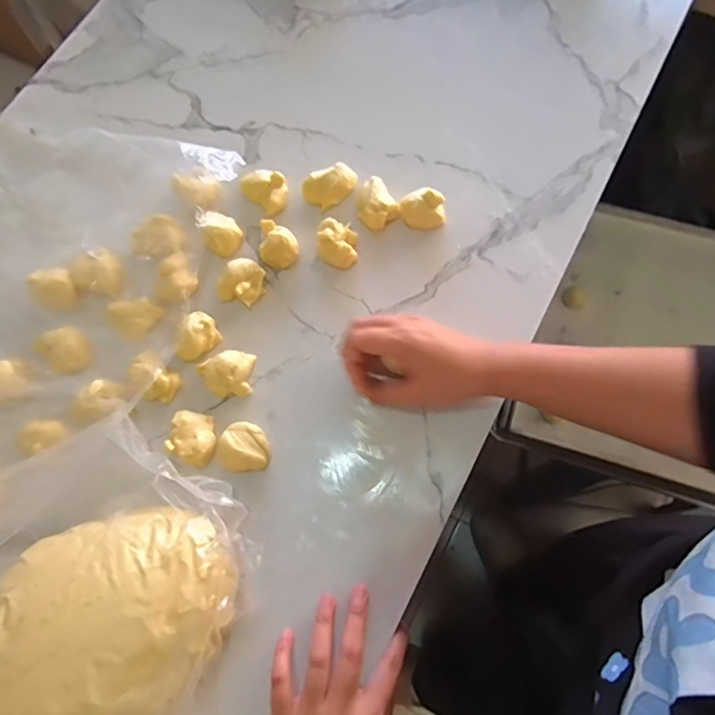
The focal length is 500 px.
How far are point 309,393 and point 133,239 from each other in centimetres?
21.3

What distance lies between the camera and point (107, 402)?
419 millimetres

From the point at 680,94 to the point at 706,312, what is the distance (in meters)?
0.41

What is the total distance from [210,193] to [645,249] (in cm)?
65.4

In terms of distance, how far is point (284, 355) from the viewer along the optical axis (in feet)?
1.48

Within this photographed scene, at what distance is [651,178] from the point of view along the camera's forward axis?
0.87 meters

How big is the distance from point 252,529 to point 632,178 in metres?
0.86

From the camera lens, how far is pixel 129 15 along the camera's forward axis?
22.31 inches

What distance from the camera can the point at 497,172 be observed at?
1.663 ft

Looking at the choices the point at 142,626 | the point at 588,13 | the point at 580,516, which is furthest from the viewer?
the point at 580,516

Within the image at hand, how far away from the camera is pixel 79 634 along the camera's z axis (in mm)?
333

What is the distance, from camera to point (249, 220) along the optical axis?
0.49 metres

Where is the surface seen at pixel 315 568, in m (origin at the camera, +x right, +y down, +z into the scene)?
(-0.034, 0.170, 0.402)

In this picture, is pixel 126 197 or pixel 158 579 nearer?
pixel 158 579

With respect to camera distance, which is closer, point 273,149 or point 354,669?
point 354,669

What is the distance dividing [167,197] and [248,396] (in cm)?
21.3

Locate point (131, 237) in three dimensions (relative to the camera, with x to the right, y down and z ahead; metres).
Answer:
(-0.207, -0.109, 0.460)

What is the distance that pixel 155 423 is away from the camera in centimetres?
43.7

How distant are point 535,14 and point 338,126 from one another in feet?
0.84

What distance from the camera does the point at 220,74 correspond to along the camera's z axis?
21.53 inches

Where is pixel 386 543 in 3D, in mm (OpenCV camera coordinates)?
(24, 154, 412)

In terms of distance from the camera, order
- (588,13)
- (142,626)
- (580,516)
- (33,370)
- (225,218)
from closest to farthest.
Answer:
(142,626) < (33,370) < (225,218) < (588,13) < (580,516)

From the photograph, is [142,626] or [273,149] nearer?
[142,626]
